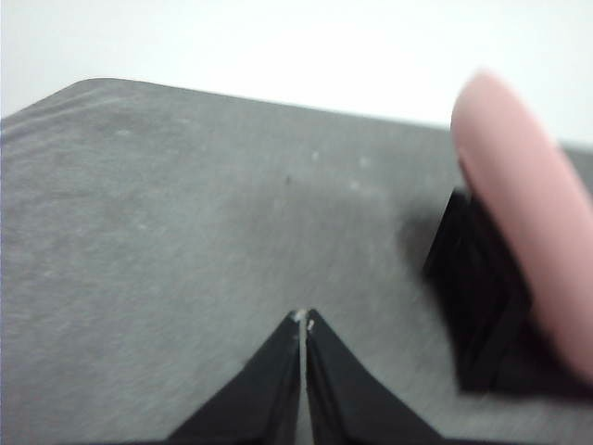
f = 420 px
Operator: Estimate depth: the spot at pixel (257, 73).
Robot: 0.693 metres.
Operator: Report the depth value at the black rack at (477, 297).
Robot: 0.267 metres.
Operator: Depth estimate for the spot at pixel (298, 45), please.
Robot: 0.667 metres.
Operator: What's the distance to the pink plate at (528, 213) from the camera position?
Robot: 0.194 metres.
